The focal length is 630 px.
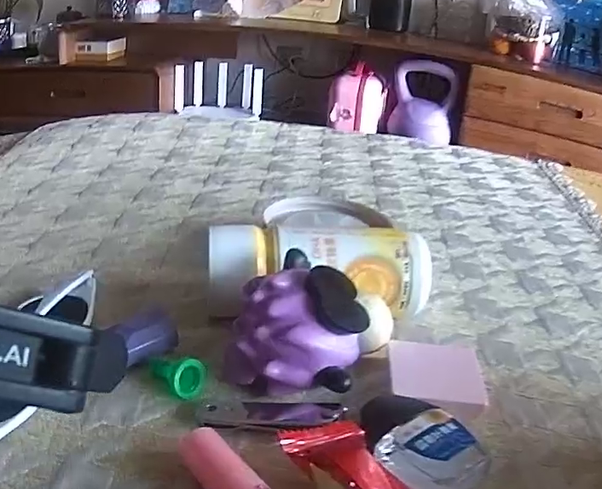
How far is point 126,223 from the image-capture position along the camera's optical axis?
1.319 ft

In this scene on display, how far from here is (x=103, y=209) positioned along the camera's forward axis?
421 millimetres

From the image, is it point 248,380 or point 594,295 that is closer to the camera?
point 248,380

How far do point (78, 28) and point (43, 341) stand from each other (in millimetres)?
1852

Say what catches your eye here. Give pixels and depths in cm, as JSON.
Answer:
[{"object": "metal nail clipper", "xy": [266, 413], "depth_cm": 23.5}, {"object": "red snack packet", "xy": [361, 486], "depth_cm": 18.7}, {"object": "pink block", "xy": [437, 374], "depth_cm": 26.1}, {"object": "purple grape toy", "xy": [283, 333], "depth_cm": 23.5}, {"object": "green cone", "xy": [178, 374], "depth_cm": 24.3}]

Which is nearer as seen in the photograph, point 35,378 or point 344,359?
point 35,378

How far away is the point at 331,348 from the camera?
9.40 inches

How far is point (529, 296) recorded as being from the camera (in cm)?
36.1

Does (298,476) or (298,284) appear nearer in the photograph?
(298,476)

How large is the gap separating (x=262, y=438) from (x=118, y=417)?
5.8 cm

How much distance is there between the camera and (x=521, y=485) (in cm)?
21.9

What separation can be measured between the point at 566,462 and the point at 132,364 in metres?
0.19

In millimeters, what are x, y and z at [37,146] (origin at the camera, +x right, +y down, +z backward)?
(-230, -96, -528)

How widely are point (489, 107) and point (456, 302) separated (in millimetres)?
1356

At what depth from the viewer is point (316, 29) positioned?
171.0 centimetres

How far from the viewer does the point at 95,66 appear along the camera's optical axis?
5.709 feet

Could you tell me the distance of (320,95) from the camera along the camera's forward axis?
1949 millimetres

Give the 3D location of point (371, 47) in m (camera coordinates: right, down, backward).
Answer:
(0.187, -0.538, -1.652)
